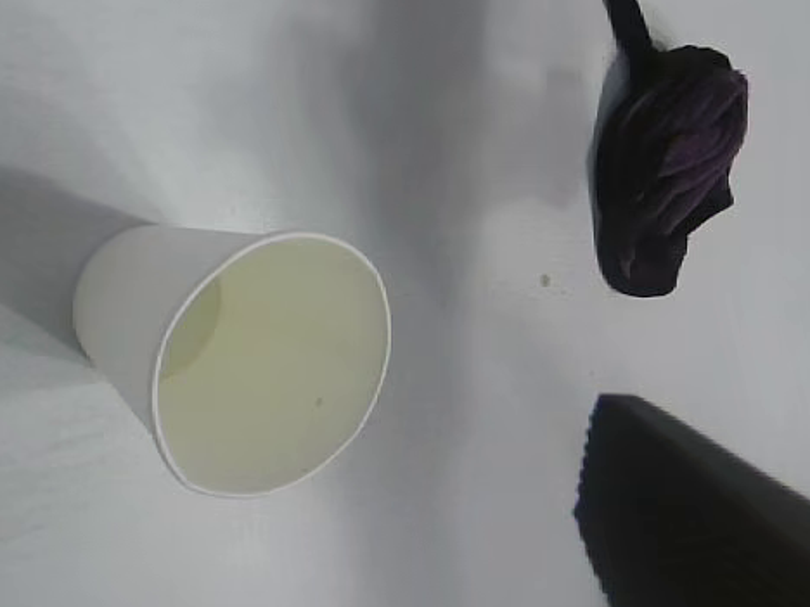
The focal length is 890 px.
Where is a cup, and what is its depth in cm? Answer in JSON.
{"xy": [241, 343], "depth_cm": 27.8}
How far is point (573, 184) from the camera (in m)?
0.388
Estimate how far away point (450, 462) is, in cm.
37.0
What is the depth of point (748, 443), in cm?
50.5
